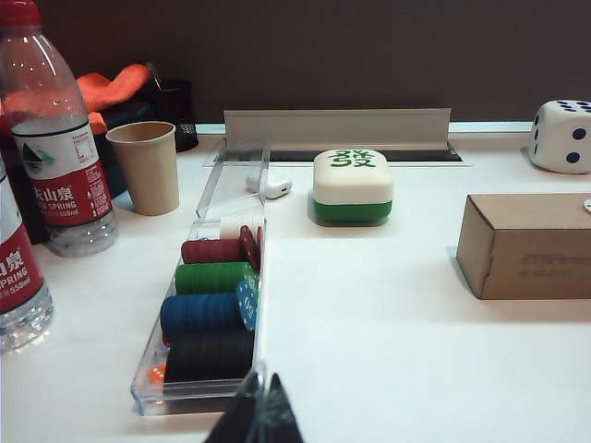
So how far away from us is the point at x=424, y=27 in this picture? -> 25.3 in.
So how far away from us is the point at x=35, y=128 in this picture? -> 14.0 in.
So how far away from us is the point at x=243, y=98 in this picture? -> 28.1 in.
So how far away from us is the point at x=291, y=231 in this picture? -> 18.0 in.
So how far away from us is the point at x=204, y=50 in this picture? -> 26.5 in.
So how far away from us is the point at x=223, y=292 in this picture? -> 12.4 in.
